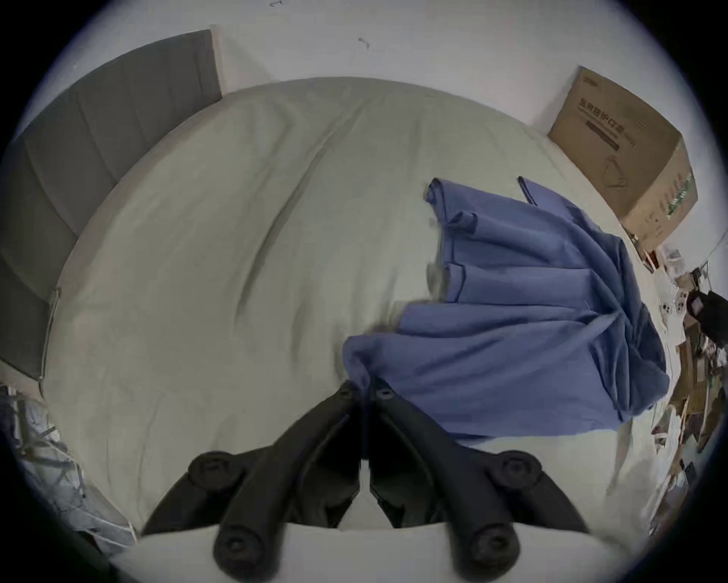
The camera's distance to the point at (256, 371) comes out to 11.2 cm.
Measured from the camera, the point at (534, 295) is 14.4 cm away.
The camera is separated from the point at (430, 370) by 12.2 cm.
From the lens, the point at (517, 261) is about 16.3 cm away.
